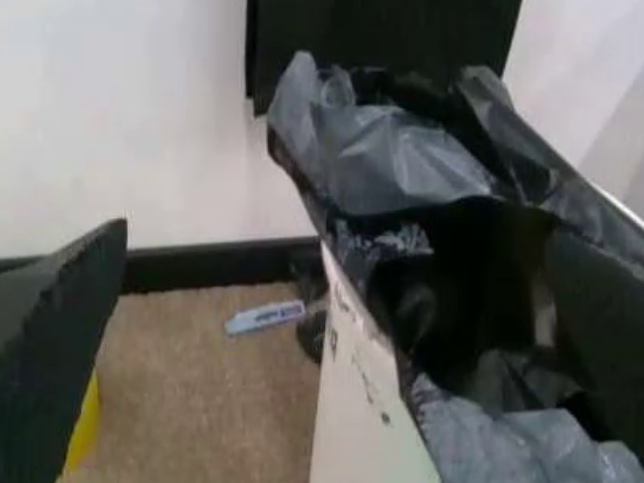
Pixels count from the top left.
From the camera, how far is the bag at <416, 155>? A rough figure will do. 12 inches
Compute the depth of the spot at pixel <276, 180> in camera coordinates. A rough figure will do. 25 inches
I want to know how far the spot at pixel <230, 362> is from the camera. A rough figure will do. 24 inches
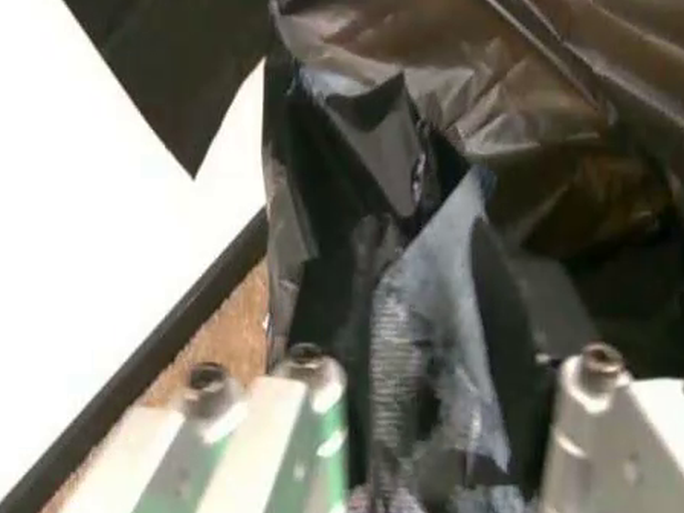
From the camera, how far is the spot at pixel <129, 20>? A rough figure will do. 13 inches
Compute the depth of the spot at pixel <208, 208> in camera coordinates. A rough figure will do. 20 inches
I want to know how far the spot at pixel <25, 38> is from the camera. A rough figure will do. 13 inches
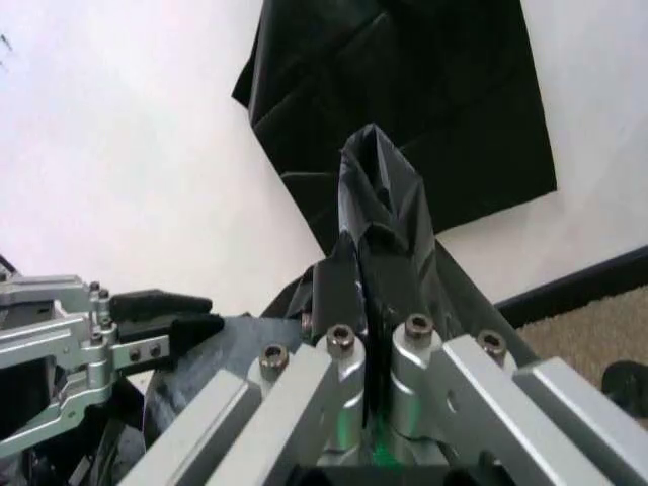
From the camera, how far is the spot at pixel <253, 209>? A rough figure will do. 21 inches
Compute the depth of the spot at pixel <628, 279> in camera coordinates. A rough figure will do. 19 inches
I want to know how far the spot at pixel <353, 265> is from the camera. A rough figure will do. 5 inches
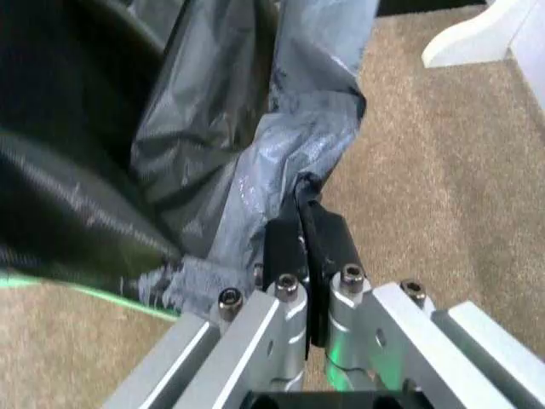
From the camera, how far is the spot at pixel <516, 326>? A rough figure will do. 14 inches
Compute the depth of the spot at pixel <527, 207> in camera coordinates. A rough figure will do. 16 inches
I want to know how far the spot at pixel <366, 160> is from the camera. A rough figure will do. 17 inches
